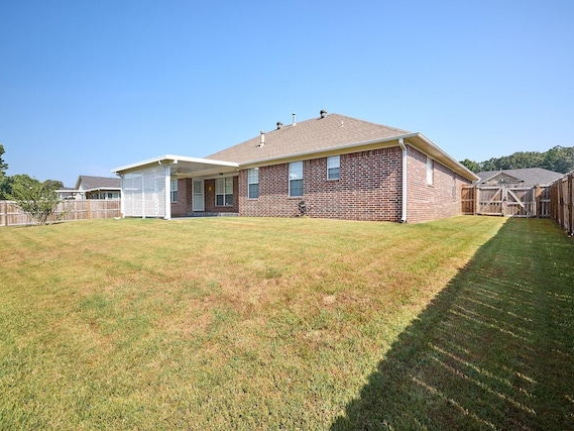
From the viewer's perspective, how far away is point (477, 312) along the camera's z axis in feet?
10.1

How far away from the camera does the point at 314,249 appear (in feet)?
18.8

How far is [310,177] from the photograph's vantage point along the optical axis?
12.9m

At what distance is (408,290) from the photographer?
3.71 meters

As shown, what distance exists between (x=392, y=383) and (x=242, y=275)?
2837 mm

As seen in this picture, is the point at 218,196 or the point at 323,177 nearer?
the point at 323,177

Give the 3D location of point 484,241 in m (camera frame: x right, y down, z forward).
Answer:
(5.09, 0.67, 7.09)

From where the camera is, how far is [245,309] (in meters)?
3.30

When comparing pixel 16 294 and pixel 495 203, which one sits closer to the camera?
pixel 16 294

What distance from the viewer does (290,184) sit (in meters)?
13.8

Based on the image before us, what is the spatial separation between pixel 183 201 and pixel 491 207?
21.9 m

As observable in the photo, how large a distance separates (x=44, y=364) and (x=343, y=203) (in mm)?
10614

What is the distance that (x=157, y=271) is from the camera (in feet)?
15.8

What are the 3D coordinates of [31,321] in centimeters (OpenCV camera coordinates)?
(-293, 121, 317)

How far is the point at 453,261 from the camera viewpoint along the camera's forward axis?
5.02 meters

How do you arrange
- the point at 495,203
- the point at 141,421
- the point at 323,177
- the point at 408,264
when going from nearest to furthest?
the point at 141,421 < the point at 408,264 < the point at 323,177 < the point at 495,203

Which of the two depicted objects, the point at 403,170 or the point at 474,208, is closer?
the point at 403,170

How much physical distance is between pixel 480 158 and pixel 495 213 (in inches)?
2750

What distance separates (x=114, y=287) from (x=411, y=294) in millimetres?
4259

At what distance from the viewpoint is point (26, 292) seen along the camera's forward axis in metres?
4.10

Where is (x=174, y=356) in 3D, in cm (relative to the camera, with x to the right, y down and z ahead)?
(-100, 125, 245)

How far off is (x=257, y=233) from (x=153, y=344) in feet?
17.5

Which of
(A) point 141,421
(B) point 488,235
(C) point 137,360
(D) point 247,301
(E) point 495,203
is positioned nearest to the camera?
(A) point 141,421
